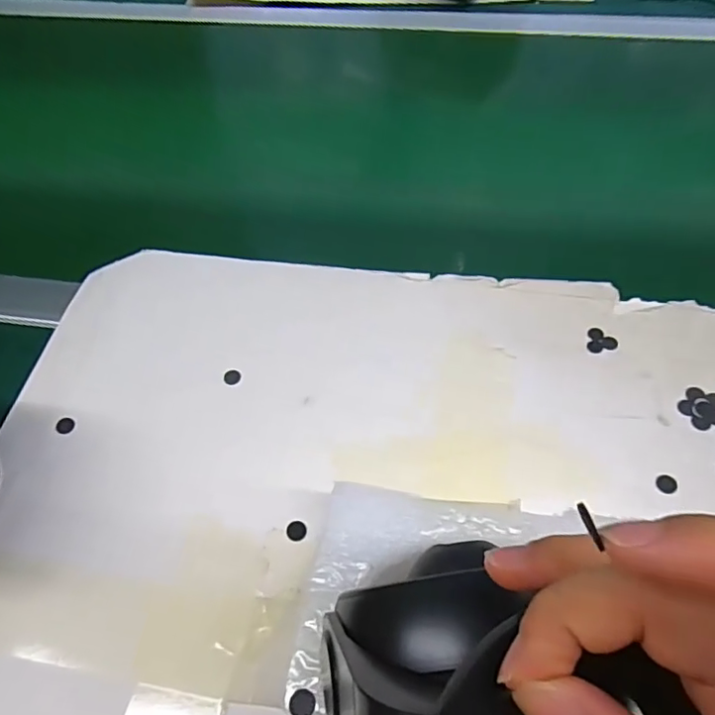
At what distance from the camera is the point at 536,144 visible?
3.826 ft

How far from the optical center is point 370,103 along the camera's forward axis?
1.18m

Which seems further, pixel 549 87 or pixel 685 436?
pixel 549 87

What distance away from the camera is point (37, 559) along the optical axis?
0.30 meters

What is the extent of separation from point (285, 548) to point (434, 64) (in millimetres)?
1090

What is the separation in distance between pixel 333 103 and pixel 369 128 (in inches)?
3.69

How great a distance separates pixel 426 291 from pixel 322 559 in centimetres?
19.9

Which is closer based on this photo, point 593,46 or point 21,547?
point 21,547

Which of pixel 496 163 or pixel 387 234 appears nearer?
pixel 496 163

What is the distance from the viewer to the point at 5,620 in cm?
28.8

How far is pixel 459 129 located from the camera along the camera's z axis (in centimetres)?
117.3

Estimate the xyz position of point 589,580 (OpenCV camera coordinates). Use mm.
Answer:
(54, 52, 127)

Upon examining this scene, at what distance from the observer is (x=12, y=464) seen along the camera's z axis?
323mm

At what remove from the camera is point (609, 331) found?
34.9 cm

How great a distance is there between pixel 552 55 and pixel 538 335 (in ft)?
3.10

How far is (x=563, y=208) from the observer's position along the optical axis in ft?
4.07

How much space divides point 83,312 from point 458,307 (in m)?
0.26

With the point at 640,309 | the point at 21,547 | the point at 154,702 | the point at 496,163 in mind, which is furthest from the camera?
the point at 496,163

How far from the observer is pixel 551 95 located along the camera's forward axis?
1103 millimetres

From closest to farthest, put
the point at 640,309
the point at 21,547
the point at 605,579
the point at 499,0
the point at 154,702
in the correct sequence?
the point at 605,579 → the point at 154,702 → the point at 21,547 → the point at 640,309 → the point at 499,0

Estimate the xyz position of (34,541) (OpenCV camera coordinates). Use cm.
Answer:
(-17.8, 10.1, 30.6)

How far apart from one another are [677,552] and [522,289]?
286 millimetres

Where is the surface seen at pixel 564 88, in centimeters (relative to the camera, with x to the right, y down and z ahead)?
(41.7, -54.0, 109.6)
